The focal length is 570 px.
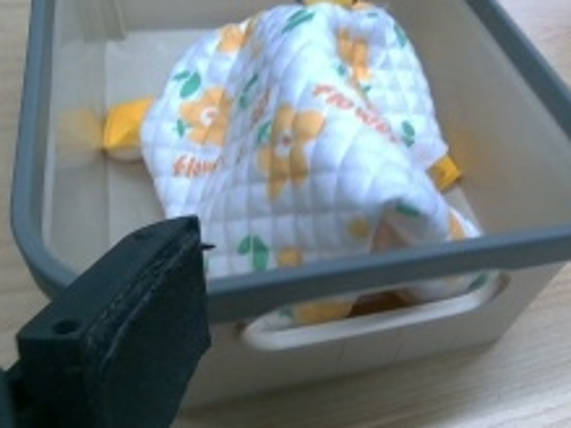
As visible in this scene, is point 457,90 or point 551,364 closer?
point 551,364

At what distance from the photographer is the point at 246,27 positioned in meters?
0.26

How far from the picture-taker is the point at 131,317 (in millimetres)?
74

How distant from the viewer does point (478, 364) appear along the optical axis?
233 mm

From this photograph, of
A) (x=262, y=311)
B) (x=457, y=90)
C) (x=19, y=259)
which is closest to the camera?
(x=262, y=311)

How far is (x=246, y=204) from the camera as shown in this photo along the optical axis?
19.3 centimetres

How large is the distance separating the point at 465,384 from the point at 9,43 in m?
0.32

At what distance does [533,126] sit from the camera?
22.9cm

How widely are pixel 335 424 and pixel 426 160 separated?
12.0 cm

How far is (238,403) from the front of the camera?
0.22m

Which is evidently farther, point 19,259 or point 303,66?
point 19,259

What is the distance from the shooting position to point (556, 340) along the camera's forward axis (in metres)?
0.24

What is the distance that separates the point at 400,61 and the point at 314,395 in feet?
0.49

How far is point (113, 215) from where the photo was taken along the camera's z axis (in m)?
0.27

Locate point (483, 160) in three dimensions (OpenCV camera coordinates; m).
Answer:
(0.097, -0.026, 0.268)

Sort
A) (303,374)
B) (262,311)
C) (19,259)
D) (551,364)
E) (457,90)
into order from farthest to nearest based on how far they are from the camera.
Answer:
1. (457,90)
2. (19,259)
3. (551,364)
4. (303,374)
5. (262,311)

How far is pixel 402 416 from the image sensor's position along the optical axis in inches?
8.58

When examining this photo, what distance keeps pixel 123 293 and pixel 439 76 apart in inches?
10.47

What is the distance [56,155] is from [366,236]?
105mm

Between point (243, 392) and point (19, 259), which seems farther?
point (19, 259)

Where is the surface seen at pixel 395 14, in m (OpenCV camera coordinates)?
(0.070, -0.127, 0.354)

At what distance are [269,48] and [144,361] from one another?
15.7 centimetres

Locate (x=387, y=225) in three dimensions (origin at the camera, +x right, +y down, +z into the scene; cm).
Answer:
(2.9, 0.3, 15.7)
